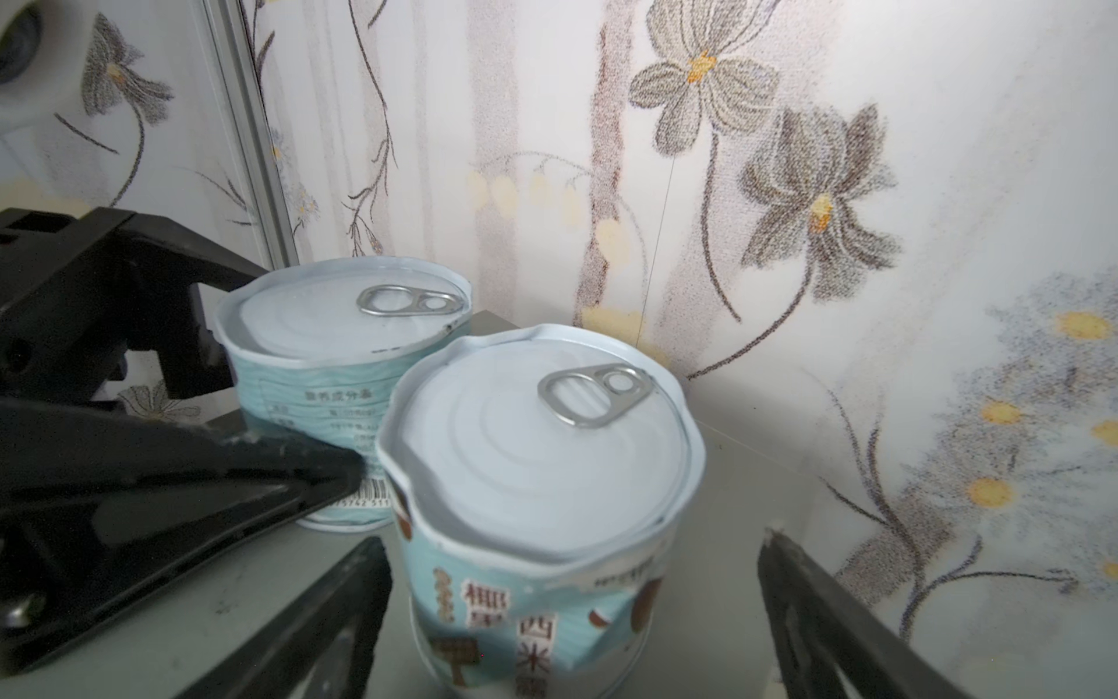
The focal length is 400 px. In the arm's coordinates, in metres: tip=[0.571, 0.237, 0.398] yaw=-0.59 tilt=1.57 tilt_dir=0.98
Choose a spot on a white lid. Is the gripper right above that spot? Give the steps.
White lid: at (533, 486)
Where the gripper would land: (569, 561)
Gap right in the image ≈ -0.010 m
Gap up in the image ≈ -0.003 m
Image right, in the arm's axes = (cos(yaw), sin(yaw)) = (cos(-0.59), sin(-0.59)) = (0.831, -0.556)
Image up, in the arm's axes = (-sin(yaw), cos(yaw)) = (0.556, 0.831)
Move = gap right × image right + gap up × image up = -0.010 × (0.831, -0.556) + (-0.003) × (0.556, 0.831) = (-0.010, 0.003) m
New position = tip + move = (0.571, 0.237) + (-0.010, 0.003) = (0.561, 0.240) m
Distance to move = √((-0.010)² + 0.003²) = 0.010 m
Lined up (within 0.02 m)? 0.010 < 0.02, so yes
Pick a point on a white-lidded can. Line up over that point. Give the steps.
White-lidded can: at (324, 331)
Where the gripper would land: (569, 561)
Gap right in the image ≈ -0.077 m
Gap up in the image ≈ 0.045 m
Image right, in the arm's axes = (cos(yaw), sin(yaw)) = (cos(-0.59), sin(-0.59)) = (0.831, -0.556)
Image up, in the arm's axes = (-sin(yaw), cos(yaw)) = (0.556, 0.831)
Move = gap right × image right + gap up × image up = -0.077 × (0.831, -0.556) + 0.045 × (0.556, 0.831) = (-0.039, 0.080) m
New position = tip + move = (0.571, 0.237) + (-0.039, 0.080) = (0.532, 0.317) m
Distance to move = √((-0.039)² + 0.080²) = 0.089 m
Lined up already (within 0.02 m)? 0.089 ≥ 0.02, so no
